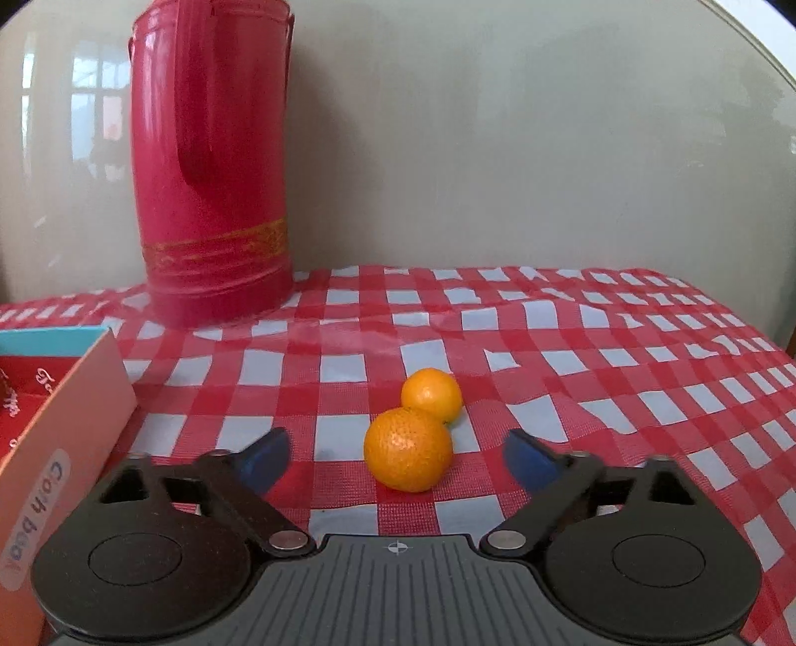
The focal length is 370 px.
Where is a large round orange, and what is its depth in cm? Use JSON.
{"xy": [407, 445], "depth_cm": 14.5}
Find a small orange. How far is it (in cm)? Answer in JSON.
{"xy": [432, 391], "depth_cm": 18.4}
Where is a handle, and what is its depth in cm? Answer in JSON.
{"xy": [192, 160], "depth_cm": 20.5}
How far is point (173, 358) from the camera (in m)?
0.24
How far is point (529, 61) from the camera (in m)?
0.32
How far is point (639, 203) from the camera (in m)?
0.42
